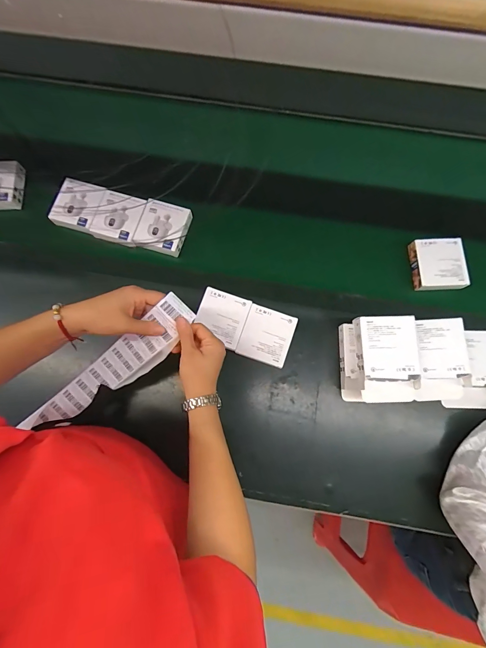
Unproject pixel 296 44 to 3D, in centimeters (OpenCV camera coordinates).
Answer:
(3.4, -17.6, 19.4)

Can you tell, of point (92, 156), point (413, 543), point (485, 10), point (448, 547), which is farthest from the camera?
point (92, 156)

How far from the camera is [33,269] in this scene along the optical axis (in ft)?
2.060

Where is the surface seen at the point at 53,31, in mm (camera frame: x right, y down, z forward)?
(-127, -196, 207)

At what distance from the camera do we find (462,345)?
1.719 feet

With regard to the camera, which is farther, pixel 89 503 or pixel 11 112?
pixel 11 112

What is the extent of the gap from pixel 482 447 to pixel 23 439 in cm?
62.2

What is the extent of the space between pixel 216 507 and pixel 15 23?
1.501 ft

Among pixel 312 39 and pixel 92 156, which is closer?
pixel 312 39

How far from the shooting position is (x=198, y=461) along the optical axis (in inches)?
15.14

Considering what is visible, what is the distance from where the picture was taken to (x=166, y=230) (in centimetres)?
60.8

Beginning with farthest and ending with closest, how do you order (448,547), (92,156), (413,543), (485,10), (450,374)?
(92,156), (413,543), (448,547), (450,374), (485,10)

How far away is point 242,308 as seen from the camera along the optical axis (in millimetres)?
568

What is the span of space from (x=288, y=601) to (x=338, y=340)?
1.136 m

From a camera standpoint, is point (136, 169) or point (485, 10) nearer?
point (485, 10)

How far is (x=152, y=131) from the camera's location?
0.844 m

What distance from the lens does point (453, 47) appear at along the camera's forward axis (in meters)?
0.185

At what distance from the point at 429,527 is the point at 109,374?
1.932ft

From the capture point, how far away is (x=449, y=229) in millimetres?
631

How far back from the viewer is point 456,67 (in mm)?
194

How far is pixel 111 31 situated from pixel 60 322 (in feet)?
0.966

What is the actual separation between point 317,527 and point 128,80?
1465 mm

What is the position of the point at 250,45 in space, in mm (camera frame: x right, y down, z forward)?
(5, -178, 198)
